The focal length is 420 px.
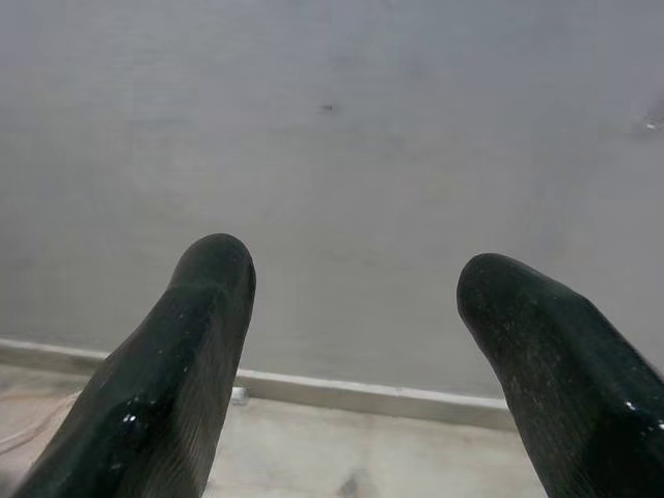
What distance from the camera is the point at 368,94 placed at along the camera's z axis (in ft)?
1.796

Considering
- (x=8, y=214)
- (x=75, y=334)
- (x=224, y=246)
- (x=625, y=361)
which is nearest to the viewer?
(x=625, y=361)

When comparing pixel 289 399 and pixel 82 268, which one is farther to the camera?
pixel 289 399

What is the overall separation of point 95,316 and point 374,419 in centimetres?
61.8

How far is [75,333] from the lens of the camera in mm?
885

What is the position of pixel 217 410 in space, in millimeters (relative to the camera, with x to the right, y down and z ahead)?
(-21, 28, 73)

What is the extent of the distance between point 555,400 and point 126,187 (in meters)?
0.794

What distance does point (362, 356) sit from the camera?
33.05 inches

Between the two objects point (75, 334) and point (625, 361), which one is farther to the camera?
point (75, 334)

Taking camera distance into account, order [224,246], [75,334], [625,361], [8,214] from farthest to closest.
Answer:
1. [75,334]
2. [8,214]
3. [224,246]
4. [625,361]

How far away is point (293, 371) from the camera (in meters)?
0.889

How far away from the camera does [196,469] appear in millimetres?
66

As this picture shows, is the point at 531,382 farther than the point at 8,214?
No

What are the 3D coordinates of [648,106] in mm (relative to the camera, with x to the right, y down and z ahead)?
(389, -178, 524)

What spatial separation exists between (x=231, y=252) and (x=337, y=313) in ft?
2.294

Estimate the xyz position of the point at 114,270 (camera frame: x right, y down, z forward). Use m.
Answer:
(-0.420, 0.040, 0.796)

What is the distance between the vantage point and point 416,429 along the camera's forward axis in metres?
0.905

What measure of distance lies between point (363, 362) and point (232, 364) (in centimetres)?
79.8

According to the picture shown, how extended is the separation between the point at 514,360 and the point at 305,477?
85.7cm

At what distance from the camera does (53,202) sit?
2.499 ft

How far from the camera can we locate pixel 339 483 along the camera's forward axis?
2.664 ft

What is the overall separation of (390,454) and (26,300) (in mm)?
802

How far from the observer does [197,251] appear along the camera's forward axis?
0.296 feet
